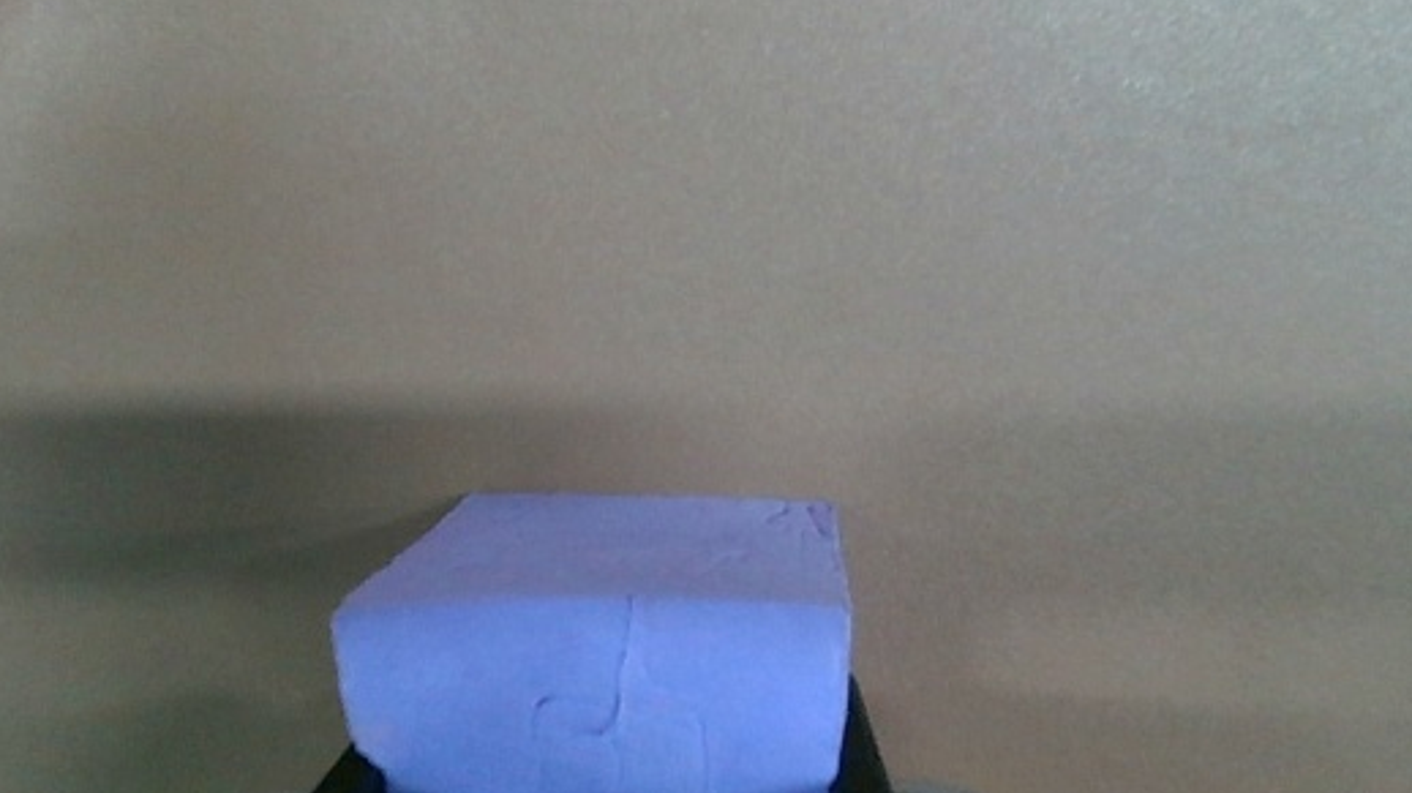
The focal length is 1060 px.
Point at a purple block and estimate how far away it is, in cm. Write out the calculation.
Position in the image: (592, 685)
Edge pixels: (355, 741), (840, 741)
Size in pixels = 840 − 355 = 485 px
Actual size ≈ 5.7 cm
Distance from the camera = focal length × actual size / size in pixels = 1060 × 5.7 / 485 = 12.5 cm
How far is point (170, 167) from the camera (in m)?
0.186
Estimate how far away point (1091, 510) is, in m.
0.175
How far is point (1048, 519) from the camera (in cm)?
17.6
